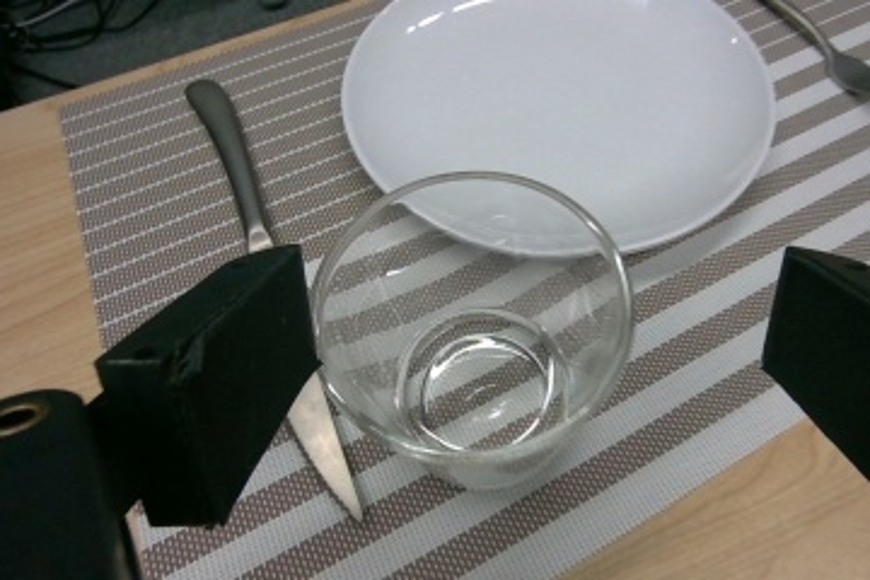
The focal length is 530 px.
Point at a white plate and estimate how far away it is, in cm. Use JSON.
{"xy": [602, 97], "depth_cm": 25.7}
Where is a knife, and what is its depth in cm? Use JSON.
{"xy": [310, 416], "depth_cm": 18.7}
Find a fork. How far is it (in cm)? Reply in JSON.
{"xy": [861, 78], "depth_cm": 26.9}
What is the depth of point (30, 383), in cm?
19.8
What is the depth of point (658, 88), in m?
0.26
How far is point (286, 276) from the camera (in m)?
0.09
